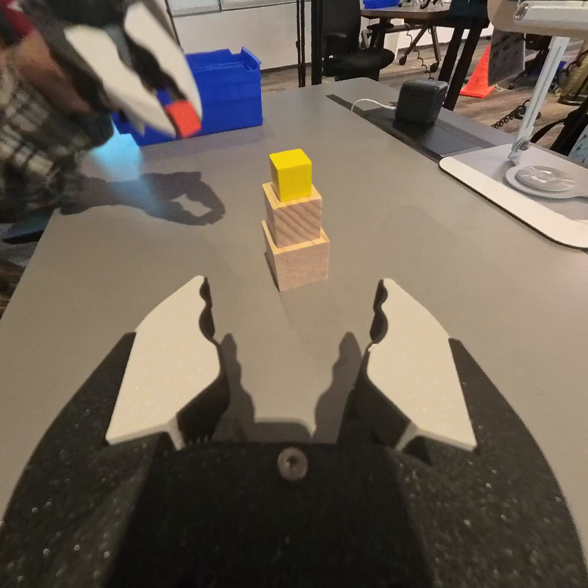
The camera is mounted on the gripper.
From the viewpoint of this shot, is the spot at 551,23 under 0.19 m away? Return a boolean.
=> False
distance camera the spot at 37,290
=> 268 mm
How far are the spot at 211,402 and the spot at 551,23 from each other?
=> 437 mm
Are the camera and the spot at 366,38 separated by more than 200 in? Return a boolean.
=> False
